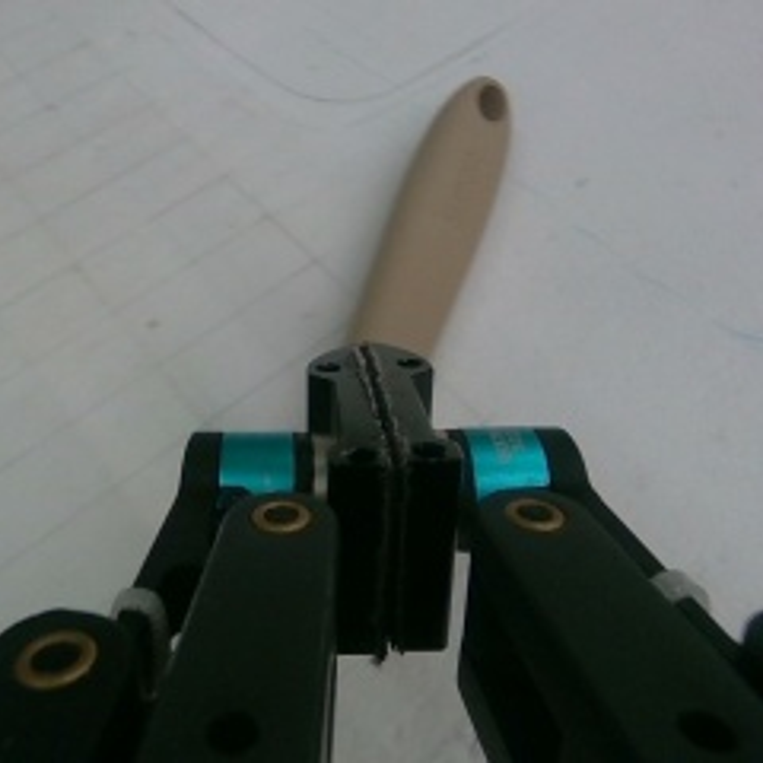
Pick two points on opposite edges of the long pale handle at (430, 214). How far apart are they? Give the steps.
Physical size ≈ 2.3 cm
Opposite edges: (395, 201), (482, 233)
Apparent size = √((482 − 395)² + (233 − 201)²) = 93 px
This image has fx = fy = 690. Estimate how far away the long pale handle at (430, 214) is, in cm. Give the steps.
Distance from the camera = focal length × physical size ÷ apparent size = 690 × 2.3 ÷ 93 = 17.1 cm
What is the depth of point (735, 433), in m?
0.15
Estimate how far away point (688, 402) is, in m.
0.15
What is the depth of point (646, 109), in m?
0.20
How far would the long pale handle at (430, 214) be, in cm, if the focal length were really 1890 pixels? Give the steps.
Distance from the camera = focal length × physical size ÷ apparent size = 1890 × 2.3 ÷ 93 = 46.7 cm
